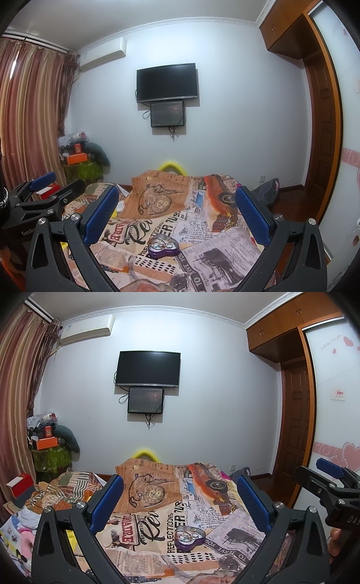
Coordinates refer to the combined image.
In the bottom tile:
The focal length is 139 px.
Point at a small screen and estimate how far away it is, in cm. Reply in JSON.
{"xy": [145, 400], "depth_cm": 145.3}
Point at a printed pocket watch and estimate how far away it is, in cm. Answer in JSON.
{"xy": [154, 492], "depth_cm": 73.5}
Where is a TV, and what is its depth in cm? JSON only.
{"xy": [148, 368], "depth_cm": 139.4}
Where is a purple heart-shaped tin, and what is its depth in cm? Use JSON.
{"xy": [189, 537], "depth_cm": 34.2}
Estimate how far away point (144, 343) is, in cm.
139.2
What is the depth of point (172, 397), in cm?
156.9
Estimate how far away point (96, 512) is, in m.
0.068
